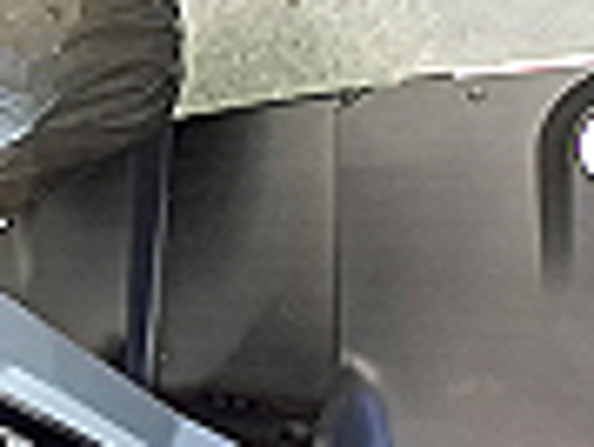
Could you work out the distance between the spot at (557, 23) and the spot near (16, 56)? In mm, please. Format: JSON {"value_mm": 492}
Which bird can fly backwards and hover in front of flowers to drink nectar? The hummingbird can hover and fly backwards.
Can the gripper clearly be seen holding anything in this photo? No, nothing can clearly be seen in its grip.
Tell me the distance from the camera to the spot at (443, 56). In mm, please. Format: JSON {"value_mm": 645}
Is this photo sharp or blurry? Blurry and low-resolution
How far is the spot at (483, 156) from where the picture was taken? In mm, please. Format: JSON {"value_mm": 376}
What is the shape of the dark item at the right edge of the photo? Curved, like a hook
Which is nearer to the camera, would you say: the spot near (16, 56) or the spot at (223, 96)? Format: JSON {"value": "spot near (16, 56)"}
